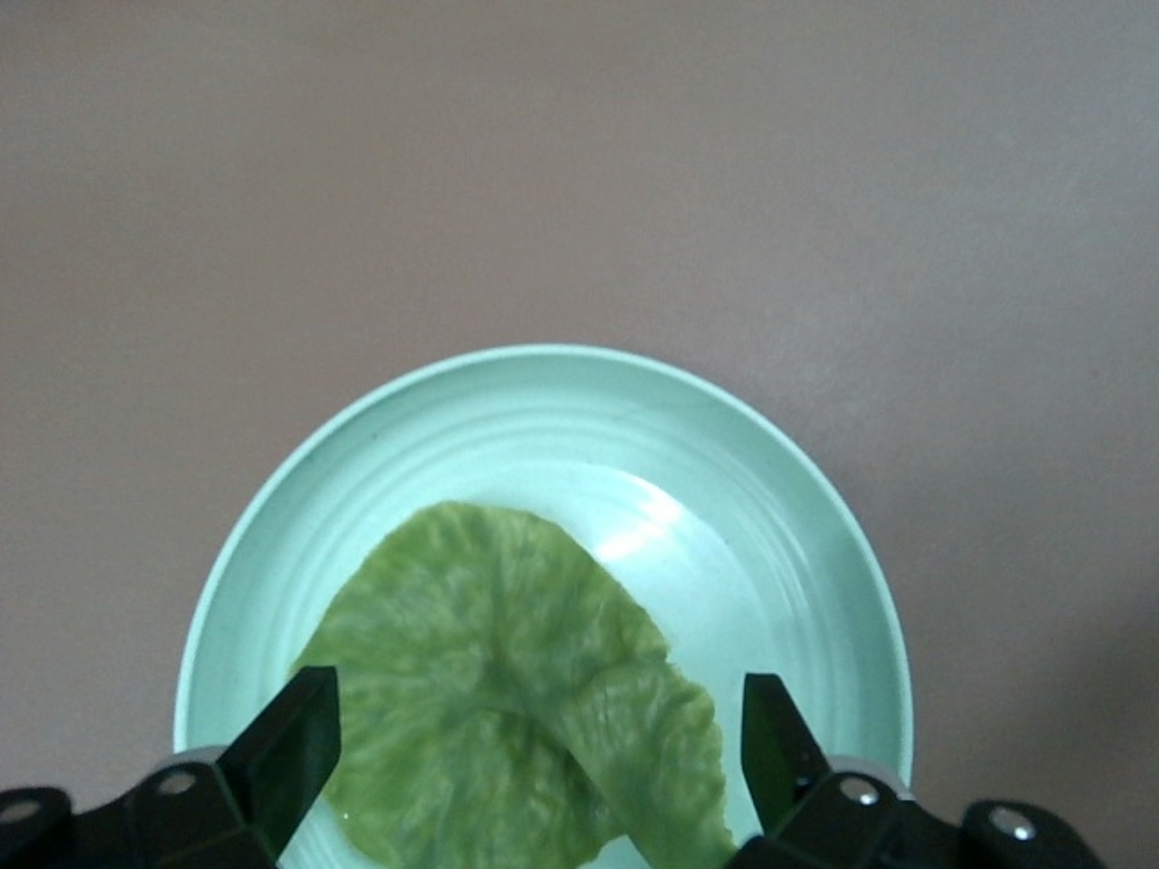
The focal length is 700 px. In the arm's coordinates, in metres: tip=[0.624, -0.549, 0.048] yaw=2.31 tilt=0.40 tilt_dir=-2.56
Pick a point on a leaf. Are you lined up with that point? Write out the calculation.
Leaf: pixel (509, 696)
Going straight down, the gripper lands at: (541, 701)
Error right in the image ≈ -0.009 m
Error up in the image ≈ 0.002 m
Image right, in the arm's axes = (cos(yaw), sin(yaw)) = (cos(2.31), sin(2.31)) = (-0.674, 0.739)
Image up, in the arm's axes = (-sin(yaw), cos(yaw)) = (-0.739, -0.674)
Move = error right · image right + error up · image up = -0.009 · (-0.674, 0.739) + 0.002 · (-0.739, -0.674) = (0.005, -0.008) m
Target = tip + move = (0.624, -0.549) + (0.005, -0.008) = (0.629, -0.557) m
Length of the move = √(0.005² + (-0.008)²) = 0.009 m
Lined up (within 0.02 m)? 0.009 < 0.02, so yes
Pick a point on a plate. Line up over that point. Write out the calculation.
Plate: pixel (545, 426)
Going straight down, the gripper lands at: (541, 701)
Error right in the image ≈ 0.002 m
Error up in the image ≈ 0.084 m
Image right, in the arm's axes = (cos(yaw), sin(yaw)) = (cos(2.31), sin(2.31)) = (-0.674, 0.739)
Image up, in the arm's axes = (-sin(yaw), cos(yaw)) = (-0.739, -0.674)
Move = error right · image right + error up · image up = 0.002 · (-0.674, 0.739) + 0.084 · (-0.739, -0.674) = (-0.063, -0.055) m
Target = tip + move = (0.624, -0.549) + (-0.063, -0.055) = (0.561, -0.604) m
Length of the move = √((-0.063)² + (-0.055)²) = 0.084 m
Lined up already (within 0.02 m)? 0.084 ≥ 0.02, so no
